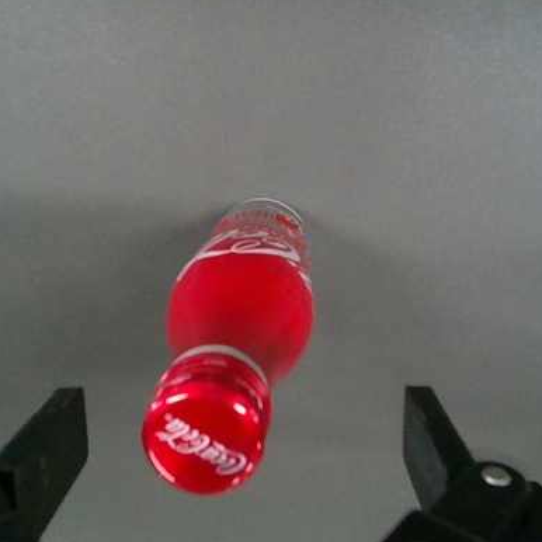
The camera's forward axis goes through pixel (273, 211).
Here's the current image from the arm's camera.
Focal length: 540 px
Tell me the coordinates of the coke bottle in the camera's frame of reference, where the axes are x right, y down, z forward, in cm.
(-1.0, 2.9, 16.0)

